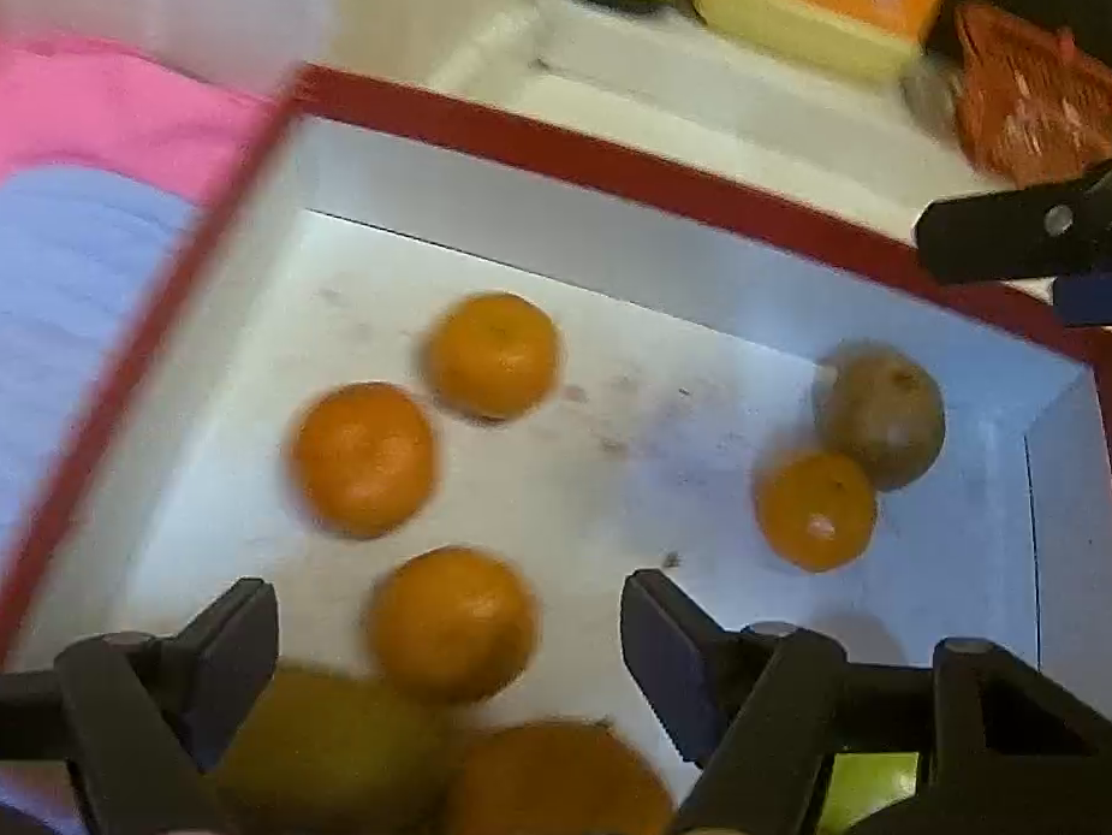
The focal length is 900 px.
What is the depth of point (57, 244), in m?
0.303
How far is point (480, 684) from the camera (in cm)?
21.8
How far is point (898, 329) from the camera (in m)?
0.288
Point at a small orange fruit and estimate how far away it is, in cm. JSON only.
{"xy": [450, 625], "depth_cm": 21.7}
